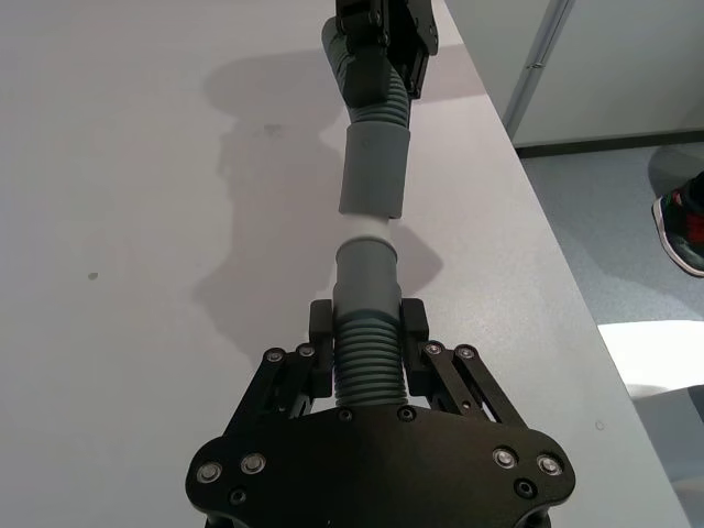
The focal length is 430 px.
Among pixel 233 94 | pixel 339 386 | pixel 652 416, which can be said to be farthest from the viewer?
pixel 652 416

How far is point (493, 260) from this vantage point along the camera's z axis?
286 millimetres

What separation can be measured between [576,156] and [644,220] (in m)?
0.318

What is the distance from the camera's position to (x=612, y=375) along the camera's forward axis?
0.246m

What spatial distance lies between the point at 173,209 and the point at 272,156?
3.21 inches

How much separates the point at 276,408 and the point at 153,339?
13.2 cm

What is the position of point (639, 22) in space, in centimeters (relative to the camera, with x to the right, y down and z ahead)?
(73.3, -61.8, 108.9)

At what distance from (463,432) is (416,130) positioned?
0.279 metres

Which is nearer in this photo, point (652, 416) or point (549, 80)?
point (652, 416)

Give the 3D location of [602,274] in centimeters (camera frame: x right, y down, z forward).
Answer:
(72.9, 2.5, 124.8)

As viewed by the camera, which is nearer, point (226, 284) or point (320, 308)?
point (320, 308)

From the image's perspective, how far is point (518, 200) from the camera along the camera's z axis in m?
0.315

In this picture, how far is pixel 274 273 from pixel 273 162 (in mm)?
96

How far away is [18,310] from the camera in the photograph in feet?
0.797

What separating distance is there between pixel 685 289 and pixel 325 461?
58.27 inches

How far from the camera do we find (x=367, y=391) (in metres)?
0.156

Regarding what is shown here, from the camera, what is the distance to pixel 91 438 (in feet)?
0.690

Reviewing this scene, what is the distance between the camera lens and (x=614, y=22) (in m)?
1.075

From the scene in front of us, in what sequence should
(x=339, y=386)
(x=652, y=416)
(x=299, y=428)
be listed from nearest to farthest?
(x=299, y=428)
(x=339, y=386)
(x=652, y=416)

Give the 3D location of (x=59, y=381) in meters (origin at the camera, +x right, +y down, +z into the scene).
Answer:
(-0.152, 0.060, 0.224)

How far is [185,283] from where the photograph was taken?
0.261 meters

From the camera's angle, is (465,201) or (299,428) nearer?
(299,428)

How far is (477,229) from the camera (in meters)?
0.299
